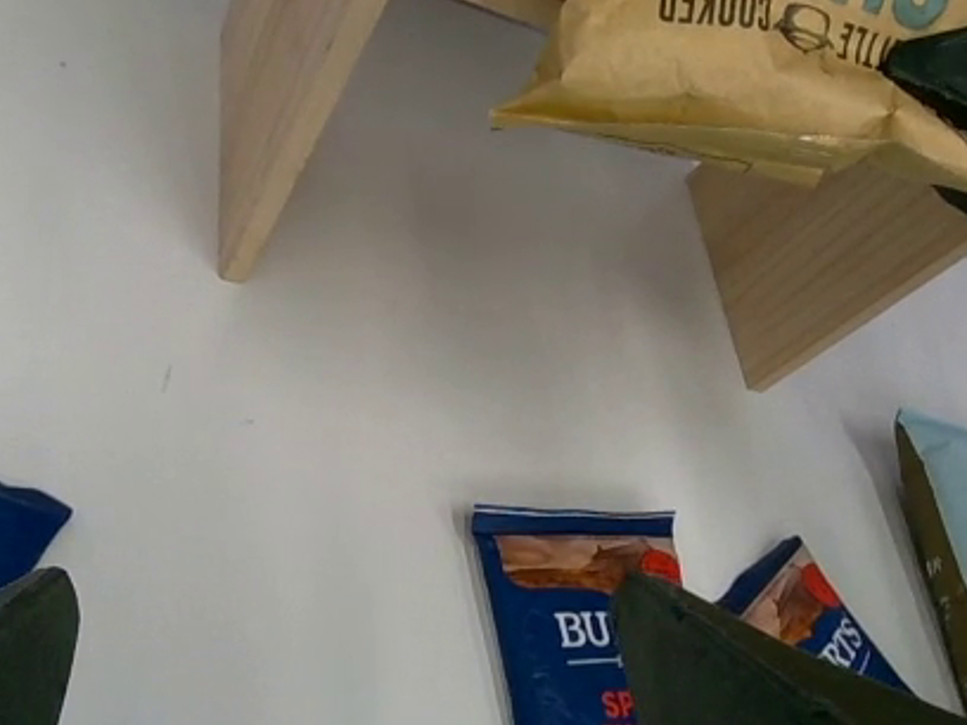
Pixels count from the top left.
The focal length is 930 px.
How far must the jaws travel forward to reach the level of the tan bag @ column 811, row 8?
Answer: 244 mm along the approach axis.
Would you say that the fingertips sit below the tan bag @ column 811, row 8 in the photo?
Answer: Yes.
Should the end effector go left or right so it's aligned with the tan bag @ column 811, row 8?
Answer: I'd say right.
